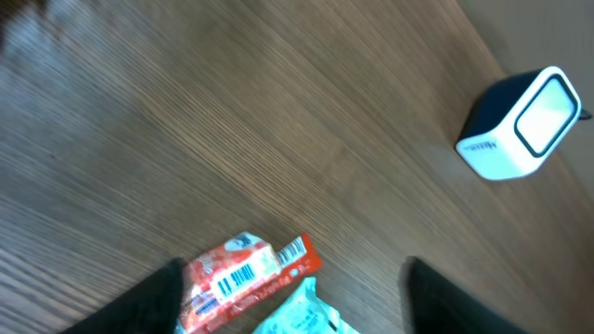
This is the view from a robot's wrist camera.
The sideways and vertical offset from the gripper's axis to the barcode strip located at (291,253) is 0.5 centimetres left and 11.5 centimetres down.
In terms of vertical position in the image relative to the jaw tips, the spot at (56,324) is further down.
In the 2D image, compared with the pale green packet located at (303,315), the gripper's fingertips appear higher.
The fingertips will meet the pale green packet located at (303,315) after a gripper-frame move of 0.6 centimetres right, 15.2 centimetres down and 10.2 centimetres forward.
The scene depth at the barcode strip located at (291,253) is 26.9 centimetres.
